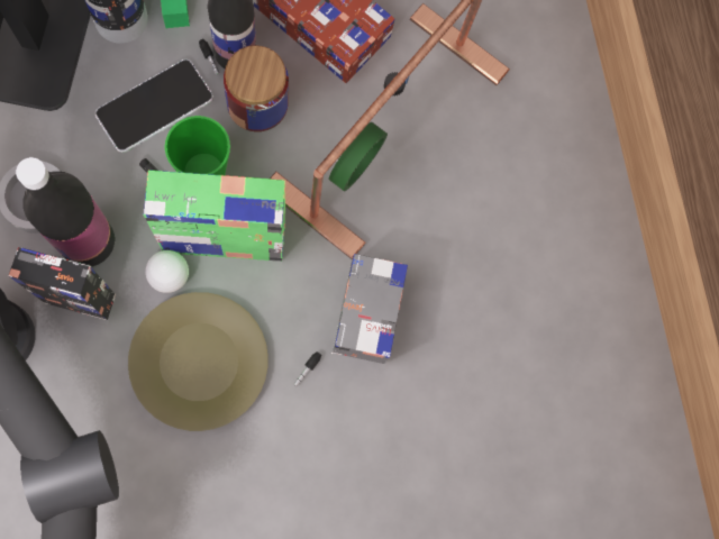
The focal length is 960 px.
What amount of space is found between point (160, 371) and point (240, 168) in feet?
0.989

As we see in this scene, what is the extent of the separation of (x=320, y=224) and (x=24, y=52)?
0.485 m

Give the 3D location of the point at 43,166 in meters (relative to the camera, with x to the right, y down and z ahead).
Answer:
(-0.335, -0.109, 1.012)

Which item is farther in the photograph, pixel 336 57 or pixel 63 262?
pixel 336 57

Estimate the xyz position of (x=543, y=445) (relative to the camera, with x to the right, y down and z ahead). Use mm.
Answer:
(245, 235, 1293)

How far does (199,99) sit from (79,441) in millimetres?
554

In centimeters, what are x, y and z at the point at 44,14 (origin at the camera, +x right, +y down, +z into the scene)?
(-44.1, -35.8, 133.6)

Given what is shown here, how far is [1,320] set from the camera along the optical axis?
44.74 inches

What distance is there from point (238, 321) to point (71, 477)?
1.204 ft

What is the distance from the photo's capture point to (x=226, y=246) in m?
1.249

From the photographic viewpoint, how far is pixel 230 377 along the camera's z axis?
1.275 meters

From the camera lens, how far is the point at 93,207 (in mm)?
1159

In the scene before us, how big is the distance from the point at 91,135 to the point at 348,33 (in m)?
0.386

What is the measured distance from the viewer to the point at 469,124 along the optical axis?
138.2 centimetres

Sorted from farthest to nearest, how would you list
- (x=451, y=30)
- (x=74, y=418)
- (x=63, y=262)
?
(x=451, y=30), (x=74, y=418), (x=63, y=262)

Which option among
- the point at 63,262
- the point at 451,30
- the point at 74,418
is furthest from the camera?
the point at 451,30

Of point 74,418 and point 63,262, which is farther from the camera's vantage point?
point 74,418

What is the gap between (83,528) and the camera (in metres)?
0.999

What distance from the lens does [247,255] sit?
1.293m

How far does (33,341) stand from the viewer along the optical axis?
1.256 m

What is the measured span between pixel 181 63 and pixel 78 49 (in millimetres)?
147

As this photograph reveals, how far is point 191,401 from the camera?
4.145ft
